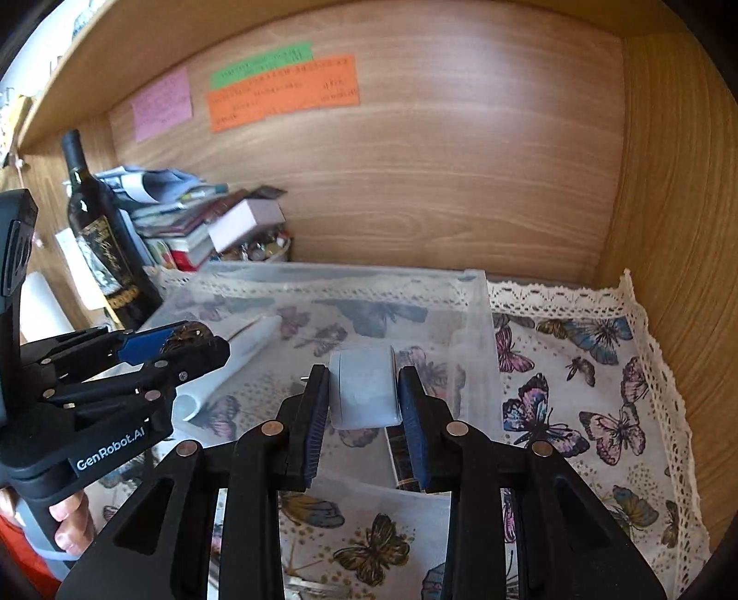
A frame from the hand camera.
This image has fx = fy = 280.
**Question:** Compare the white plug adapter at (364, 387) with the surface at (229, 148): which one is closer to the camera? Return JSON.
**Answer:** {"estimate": "white plug adapter at (364, 387)"}

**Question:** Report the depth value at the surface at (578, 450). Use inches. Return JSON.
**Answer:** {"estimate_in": 5.6}

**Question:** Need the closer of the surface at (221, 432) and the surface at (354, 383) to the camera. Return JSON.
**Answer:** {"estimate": "surface at (354, 383)"}

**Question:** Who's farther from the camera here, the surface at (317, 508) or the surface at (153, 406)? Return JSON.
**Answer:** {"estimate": "surface at (317, 508)"}

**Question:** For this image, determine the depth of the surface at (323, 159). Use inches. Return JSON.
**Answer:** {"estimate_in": 11.9}

